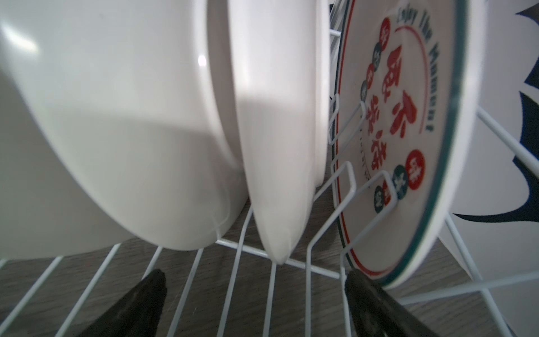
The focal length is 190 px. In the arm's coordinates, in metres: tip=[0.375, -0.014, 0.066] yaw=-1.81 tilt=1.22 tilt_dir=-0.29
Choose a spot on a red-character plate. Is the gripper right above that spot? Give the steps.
Red-character plate: pixel (410, 56)
Spot straight below the gripper: (243, 301)
Error right in the picture ≈ 0.057 m
Error up in the picture ≈ 0.064 m
Picture right, in the arm's axes = (cos(yaw), sin(yaw)) = (cos(-1.81), sin(-1.81)) = (-0.237, -0.972)
Picture up, in the arm's axes = (-sin(yaw), cos(yaw)) = (0.972, -0.237)
Move = error right · picture right + error up · picture up = 0.057 · (-0.237, -0.972) + 0.064 · (0.972, -0.237) = (0.049, -0.071) m
Target = tip + move = (0.375, -0.014) + (0.049, -0.071) = (0.424, -0.085) m
Distance to move = √(0.049² + (-0.071)²) = 0.086 m
Lined up (within 0.02 m)? 0.086 ≥ 0.02, so no
